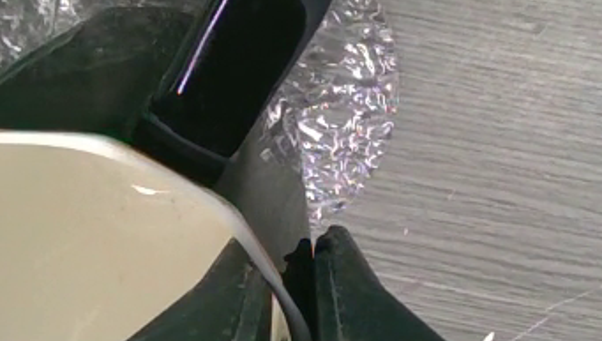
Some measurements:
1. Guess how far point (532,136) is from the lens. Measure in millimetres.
235 mm
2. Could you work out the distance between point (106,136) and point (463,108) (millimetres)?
150 mm
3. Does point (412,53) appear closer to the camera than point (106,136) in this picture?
No
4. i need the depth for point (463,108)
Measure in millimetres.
232 mm
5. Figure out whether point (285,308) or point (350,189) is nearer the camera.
Point (285,308)
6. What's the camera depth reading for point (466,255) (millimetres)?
256 mm
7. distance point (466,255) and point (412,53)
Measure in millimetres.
74 mm
